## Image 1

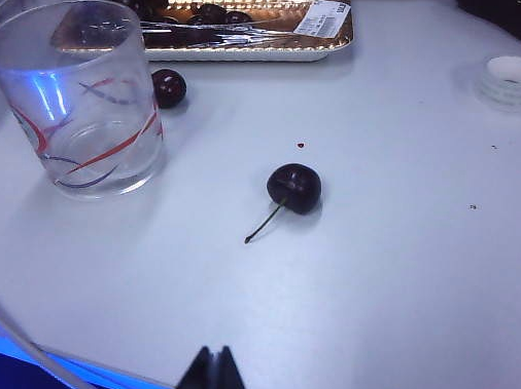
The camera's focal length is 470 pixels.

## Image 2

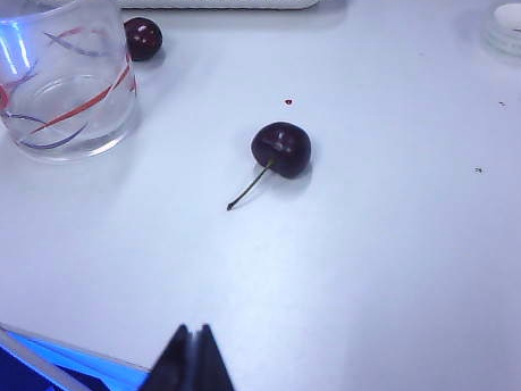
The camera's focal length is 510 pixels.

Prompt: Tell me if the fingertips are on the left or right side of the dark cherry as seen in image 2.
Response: Right.

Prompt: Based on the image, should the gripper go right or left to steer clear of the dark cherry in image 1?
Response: Right.

